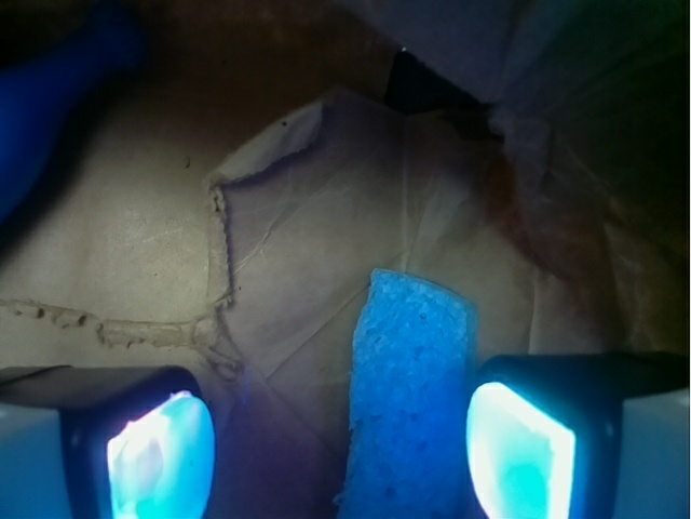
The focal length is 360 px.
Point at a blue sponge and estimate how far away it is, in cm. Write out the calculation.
Position in the image: (394, 481)
Edge pixels: (350, 393), (467, 406)
Size in pixels = sqrt((467 - 350)^2 + (406 - 393)^2) = 118 px
Real size: about 2.6 cm
Depth = focal length * real size / size in pixels = 360 * 2.6 / 118 = 7.9 cm
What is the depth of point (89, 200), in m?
0.09
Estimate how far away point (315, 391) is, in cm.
9.2
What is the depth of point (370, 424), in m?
0.08
